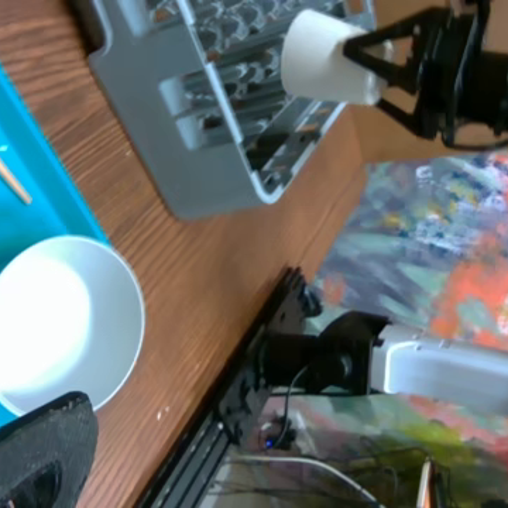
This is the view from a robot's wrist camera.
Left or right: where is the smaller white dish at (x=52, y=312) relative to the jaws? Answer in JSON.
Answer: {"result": "left"}
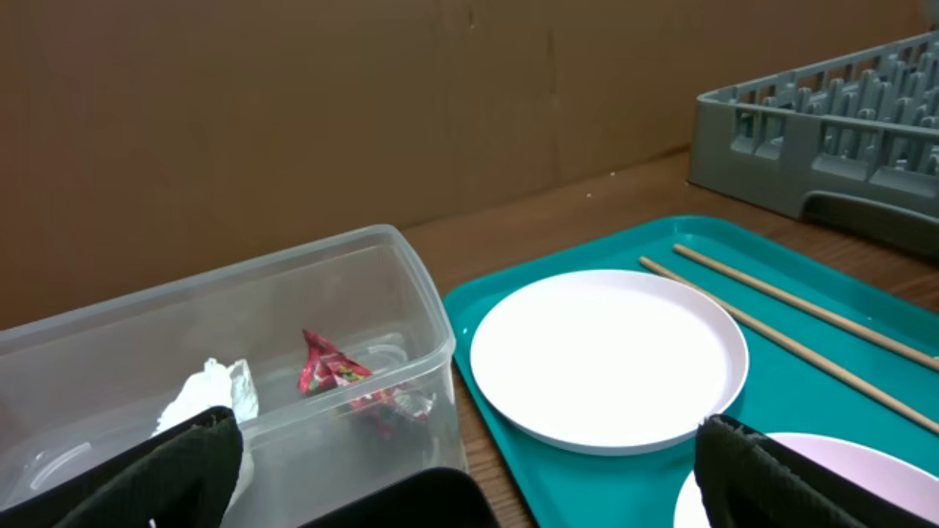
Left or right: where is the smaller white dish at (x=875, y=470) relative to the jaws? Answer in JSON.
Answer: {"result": "right"}
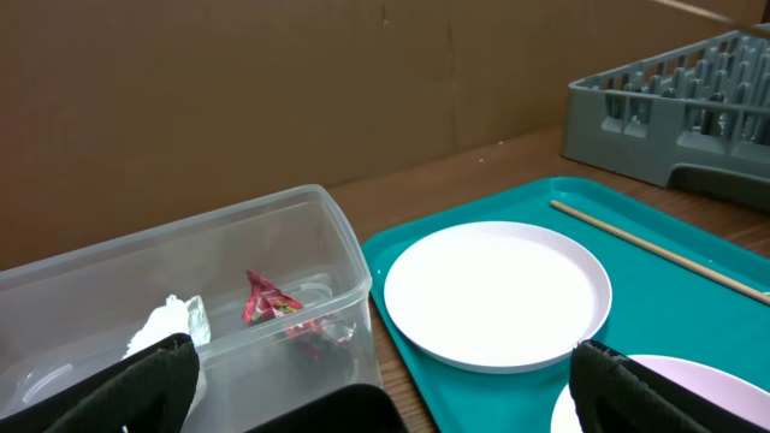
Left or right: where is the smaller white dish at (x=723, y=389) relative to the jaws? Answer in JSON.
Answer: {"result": "right"}
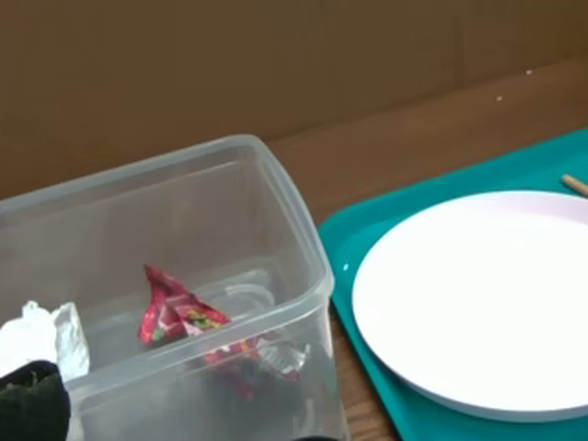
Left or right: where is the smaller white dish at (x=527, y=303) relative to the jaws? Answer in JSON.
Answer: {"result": "right"}
